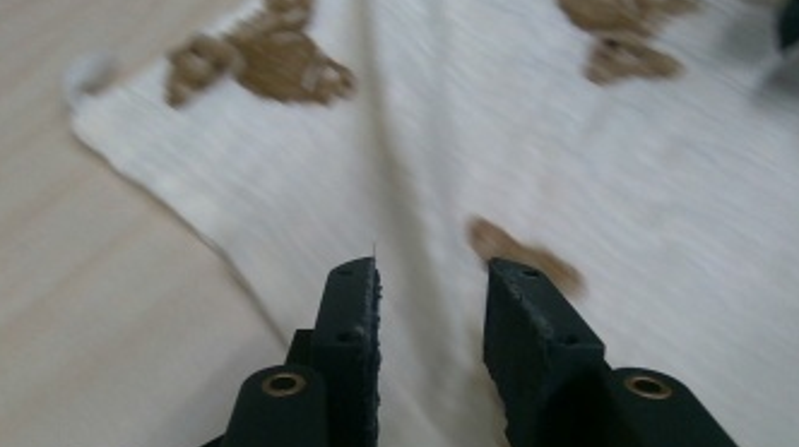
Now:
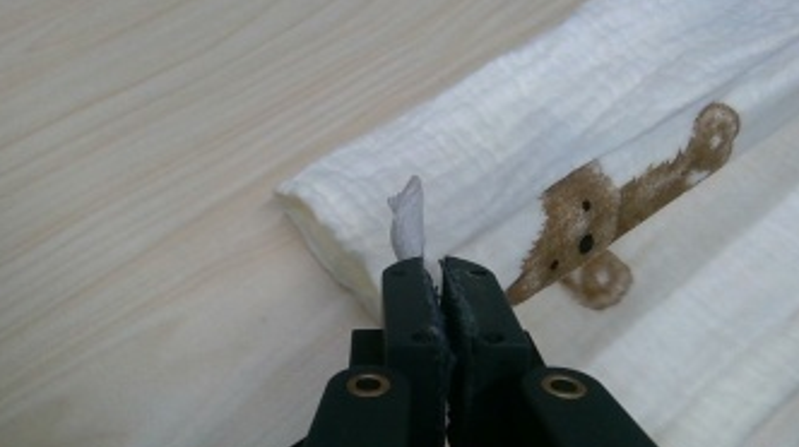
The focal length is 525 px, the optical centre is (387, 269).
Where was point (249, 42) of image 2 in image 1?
[18, 102]
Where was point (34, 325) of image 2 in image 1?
out of view
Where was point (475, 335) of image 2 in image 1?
on the gripper
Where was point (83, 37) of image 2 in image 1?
out of view
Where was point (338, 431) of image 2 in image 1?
on the gripper
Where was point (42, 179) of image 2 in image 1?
out of view
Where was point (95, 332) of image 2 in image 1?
out of view
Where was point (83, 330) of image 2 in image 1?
out of view
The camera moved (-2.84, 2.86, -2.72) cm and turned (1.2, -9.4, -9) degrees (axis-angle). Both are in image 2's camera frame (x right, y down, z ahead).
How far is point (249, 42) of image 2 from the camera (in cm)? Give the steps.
Match in image 1: (18, 102)
Lens distortion: small
Corrected for the turn = (18, 102) rotated by (-1.2, 9.4, 9) degrees = (162, 84)
Parallax in x = 162 - 249 = -87 px
Pixels from centre = 162 - 387 = -225 px
Depth = (focal length × move right - pixels from centre × move ahead) / parallax = (525 × (-2.84) - (-225) × (-2.72)) / (-87) = (-1491 - 612) / (-87) = -2103 / (-87) = 24.2 cm
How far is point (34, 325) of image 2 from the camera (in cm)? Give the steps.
Match in image 1: out of view, so can't triangulate
Estimated depth ≈ 17.3 cm
